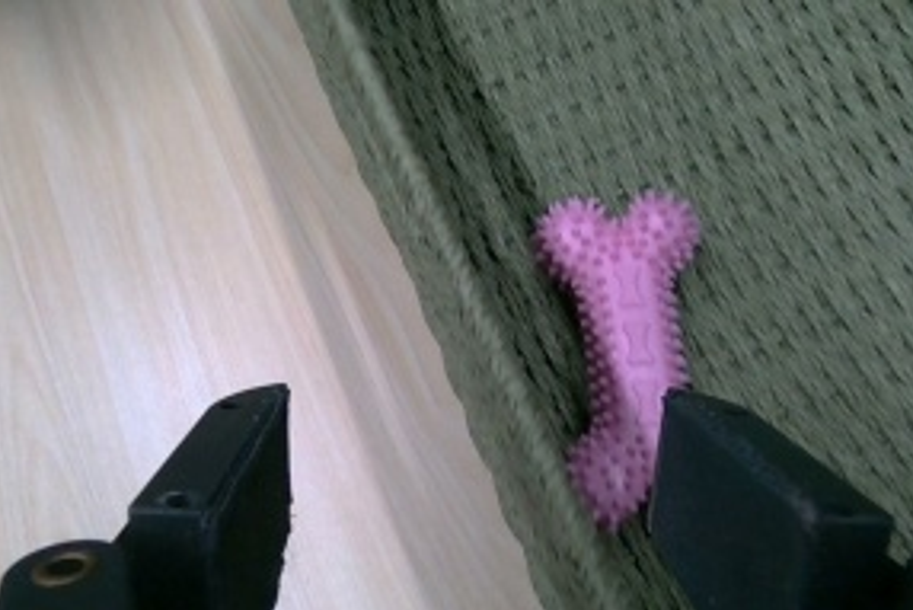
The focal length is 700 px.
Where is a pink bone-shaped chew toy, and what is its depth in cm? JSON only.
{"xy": [627, 343], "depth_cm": 23.1}
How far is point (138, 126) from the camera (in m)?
0.329
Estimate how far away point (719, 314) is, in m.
0.262
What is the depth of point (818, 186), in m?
0.270
